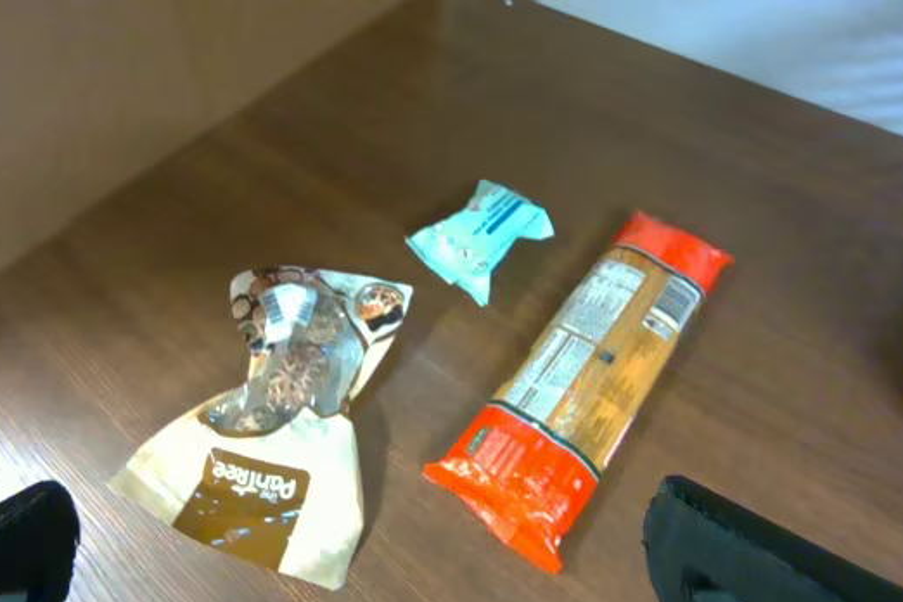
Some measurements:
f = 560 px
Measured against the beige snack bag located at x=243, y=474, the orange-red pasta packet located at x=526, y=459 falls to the right in the image.
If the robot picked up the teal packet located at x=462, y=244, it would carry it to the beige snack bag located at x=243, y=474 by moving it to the left in the frame.
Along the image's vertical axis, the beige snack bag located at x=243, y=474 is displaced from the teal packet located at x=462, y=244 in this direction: down.
